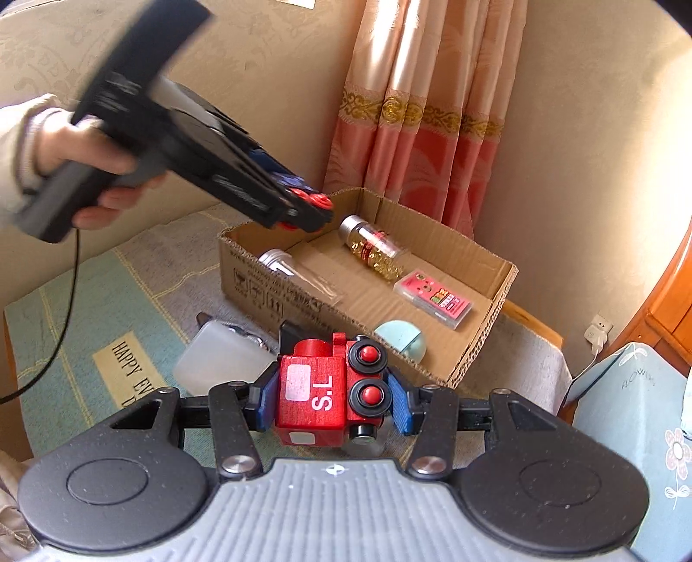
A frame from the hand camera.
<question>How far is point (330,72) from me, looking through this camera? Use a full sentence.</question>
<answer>The estimated depth of point (330,72) from the camera is 51.7 cm.</answer>
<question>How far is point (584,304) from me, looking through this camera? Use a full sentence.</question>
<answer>The estimated depth of point (584,304) from the camera is 87.7 cm.</answer>
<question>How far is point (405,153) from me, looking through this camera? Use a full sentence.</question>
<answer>The estimated depth of point (405,153) from the camera is 58.0 cm.</answer>
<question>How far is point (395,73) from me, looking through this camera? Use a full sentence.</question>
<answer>The estimated depth of point (395,73) from the camera is 46.0 cm.</answer>
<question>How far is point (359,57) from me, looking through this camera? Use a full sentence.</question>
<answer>The estimated depth of point (359,57) from the camera is 48.0 cm.</answer>
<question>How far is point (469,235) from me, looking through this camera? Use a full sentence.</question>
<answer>The estimated depth of point (469,235) from the camera is 93.3 cm.</answer>
